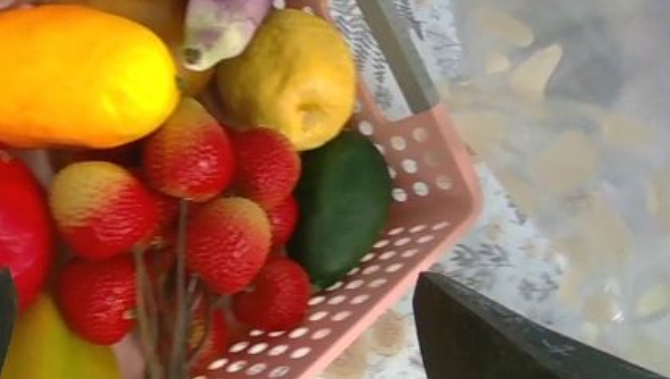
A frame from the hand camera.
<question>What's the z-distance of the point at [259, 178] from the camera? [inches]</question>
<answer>I'd say 12.0 in.</answer>
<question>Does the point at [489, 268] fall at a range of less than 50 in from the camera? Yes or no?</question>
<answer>yes</answer>
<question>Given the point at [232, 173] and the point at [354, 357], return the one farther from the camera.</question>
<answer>The point at [354, 357] is deeper.</answer>
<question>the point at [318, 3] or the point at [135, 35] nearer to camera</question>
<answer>The point at [135, 35] is closer.</answer>
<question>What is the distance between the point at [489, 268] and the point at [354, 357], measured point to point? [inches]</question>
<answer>Roughly 6.0 in in a straight line.</answer>
